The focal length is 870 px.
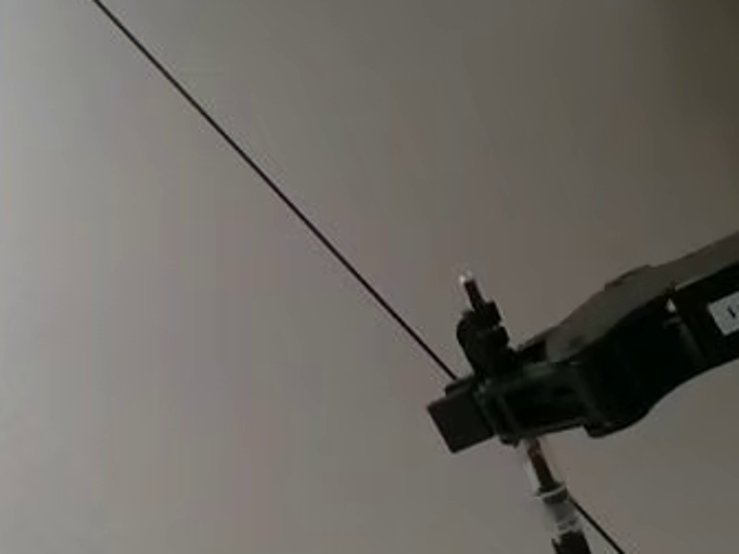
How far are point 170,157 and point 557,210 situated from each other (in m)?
0.320

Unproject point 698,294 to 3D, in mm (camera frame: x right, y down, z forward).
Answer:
(91, 5, 245)

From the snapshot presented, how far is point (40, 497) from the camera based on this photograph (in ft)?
1.758

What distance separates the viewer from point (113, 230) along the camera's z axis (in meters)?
0.625

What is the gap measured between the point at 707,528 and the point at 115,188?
51.0cm

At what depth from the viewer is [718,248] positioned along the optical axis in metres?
0.257

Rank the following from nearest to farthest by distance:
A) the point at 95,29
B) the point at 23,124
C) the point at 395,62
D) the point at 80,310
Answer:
the point at 80,310 → the point at 23,124 → the point at 95,29 → the point at 395,62

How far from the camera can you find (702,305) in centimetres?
24.5

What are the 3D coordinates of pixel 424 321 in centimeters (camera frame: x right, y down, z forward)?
(4.1, 3.4, 66.5)

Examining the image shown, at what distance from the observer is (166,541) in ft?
1.789

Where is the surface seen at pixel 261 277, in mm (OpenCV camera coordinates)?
(-81, 0, 643)

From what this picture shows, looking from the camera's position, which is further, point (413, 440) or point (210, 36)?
point (210, 36)

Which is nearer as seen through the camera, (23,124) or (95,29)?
(23,124)

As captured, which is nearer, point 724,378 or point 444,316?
point 444,316

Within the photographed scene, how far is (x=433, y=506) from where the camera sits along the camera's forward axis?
60.5cm

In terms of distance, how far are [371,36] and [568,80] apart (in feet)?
0.607

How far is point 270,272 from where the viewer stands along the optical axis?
2.123 ft

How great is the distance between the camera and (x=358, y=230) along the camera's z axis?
68.2cm

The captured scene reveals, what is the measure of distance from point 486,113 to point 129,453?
414mm

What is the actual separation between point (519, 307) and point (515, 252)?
4.8 centimetres

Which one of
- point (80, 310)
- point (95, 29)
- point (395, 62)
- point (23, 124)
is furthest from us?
point (395, 62)

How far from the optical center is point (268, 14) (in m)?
0.732

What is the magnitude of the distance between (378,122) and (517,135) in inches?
4.93
